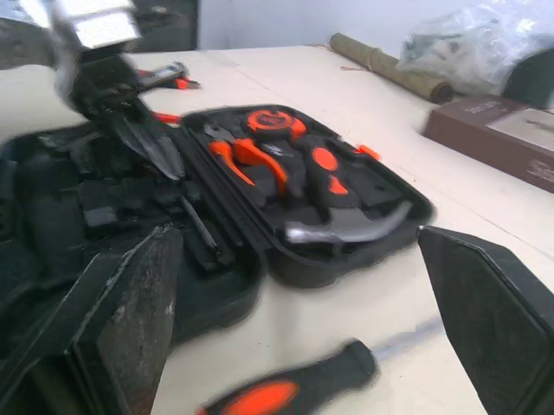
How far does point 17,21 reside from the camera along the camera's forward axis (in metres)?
0.221

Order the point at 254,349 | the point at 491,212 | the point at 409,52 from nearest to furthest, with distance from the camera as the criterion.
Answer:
the point at 254,349 < the point at 491,212 < the point at 409,52

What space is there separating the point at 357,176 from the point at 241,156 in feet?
0.361

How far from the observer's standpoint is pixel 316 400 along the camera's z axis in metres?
0.156

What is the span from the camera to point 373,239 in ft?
0.790

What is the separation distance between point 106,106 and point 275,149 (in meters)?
0.149

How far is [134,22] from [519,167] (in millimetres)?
414

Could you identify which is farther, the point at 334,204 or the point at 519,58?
the point at 519,58

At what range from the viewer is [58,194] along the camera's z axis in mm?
263

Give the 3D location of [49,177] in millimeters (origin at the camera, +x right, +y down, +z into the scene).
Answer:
(-188, -23, 279)

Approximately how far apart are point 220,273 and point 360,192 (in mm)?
137

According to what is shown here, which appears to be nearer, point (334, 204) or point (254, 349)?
point (254, 349)

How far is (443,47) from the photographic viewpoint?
55.5 cm

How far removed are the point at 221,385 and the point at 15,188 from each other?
210mm

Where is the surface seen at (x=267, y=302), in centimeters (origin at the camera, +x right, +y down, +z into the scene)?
(-0.6, 6.1, 21.6)

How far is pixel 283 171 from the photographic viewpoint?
29.4cm

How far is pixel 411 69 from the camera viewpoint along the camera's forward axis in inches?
24.05

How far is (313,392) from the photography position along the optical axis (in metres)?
0.156

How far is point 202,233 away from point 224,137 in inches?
5.50

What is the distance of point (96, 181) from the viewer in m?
0.270

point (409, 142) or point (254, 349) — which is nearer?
point (254, 349)

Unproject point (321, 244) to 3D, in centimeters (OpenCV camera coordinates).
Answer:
(3.1, 2.7, 23.8)

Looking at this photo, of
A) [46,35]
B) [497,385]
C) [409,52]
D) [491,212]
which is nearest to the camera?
[497,385]
